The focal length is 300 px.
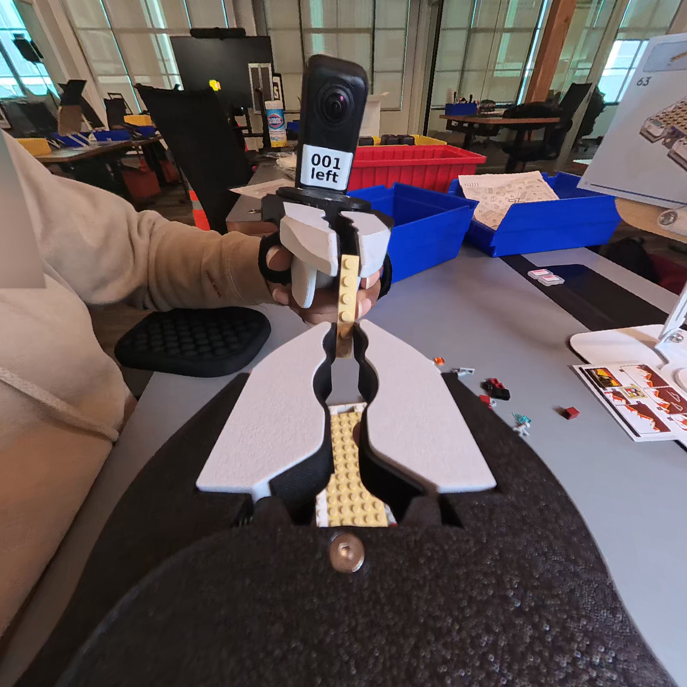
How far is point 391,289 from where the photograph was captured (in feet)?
1.609

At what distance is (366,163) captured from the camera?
0.712 metres

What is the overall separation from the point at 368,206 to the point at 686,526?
332mm

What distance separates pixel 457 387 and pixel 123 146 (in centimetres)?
432.3

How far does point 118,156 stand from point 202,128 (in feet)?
11.181

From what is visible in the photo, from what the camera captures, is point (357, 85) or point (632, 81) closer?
point (357, 85)

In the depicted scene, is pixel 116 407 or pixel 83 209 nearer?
pixel 116 407

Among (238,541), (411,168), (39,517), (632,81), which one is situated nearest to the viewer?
(238,541)

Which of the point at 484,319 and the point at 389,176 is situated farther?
the point at 389,176

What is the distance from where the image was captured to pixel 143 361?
349 mm

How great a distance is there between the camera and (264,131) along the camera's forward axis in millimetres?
2161

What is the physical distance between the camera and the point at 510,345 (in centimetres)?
37.4

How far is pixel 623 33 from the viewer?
4068 millimetres

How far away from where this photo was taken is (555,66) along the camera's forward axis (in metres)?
3.298

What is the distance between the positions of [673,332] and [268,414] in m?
0.477

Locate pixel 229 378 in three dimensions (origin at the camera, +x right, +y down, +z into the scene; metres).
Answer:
(-0.129, 0.040, 0.341)

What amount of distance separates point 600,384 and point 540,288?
0.219 metres

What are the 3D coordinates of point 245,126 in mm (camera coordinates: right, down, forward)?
(-1583, -3542, 4889)

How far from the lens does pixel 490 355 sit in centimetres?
36.1

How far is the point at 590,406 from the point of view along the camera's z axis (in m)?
0.299

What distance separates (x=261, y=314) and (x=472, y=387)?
0.926ft

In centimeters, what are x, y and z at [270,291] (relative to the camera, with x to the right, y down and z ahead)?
(-7.7, -5.6, 32.1)

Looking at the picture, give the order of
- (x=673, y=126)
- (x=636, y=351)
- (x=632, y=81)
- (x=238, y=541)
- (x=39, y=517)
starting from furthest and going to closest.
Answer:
(x=636, y=351)
(x=632, y=81)
(x=673, y=126)
(x=39, y=517)
(x=238, y=541)
